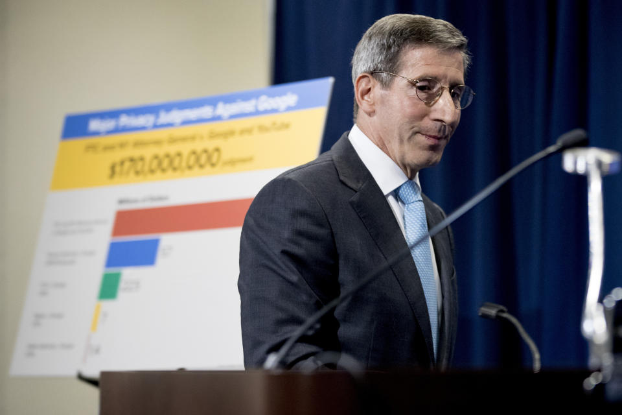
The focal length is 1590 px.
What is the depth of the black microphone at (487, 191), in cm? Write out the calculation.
Edges: (263, 364), (582, 130)
True size parallel to the image plane ≈ 46.9 cm
Apparent size = sqrt((582 - 263)^2 + (364 - 130)^2) = 396 px
Distance from the camera = focal length * true size / apparent size = 1590 * 46.9 / 396 = 188.3 cm
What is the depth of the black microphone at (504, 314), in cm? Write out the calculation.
Edges: (482, 305), (541, 365)
True size parallel to the image plane ≈ 11.7 cm
Apparent size = sqrt((541 - 482)^2 + (365 - 305)^2) = 84 px
Distance from the camera = focal length * true size / apparent size = 1590 * 11.7 / 84 = 221.5 cm
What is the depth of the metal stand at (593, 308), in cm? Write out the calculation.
Edges: (591, 146), (591, 390)
True size parallel to the image plane ≈ 22.2 cm
Apparent size = 390 - 146 = 244 px
Distance from the camera = focal length * true size / apparent size = 1590 * 22.2 / 244 = 144.7 cm
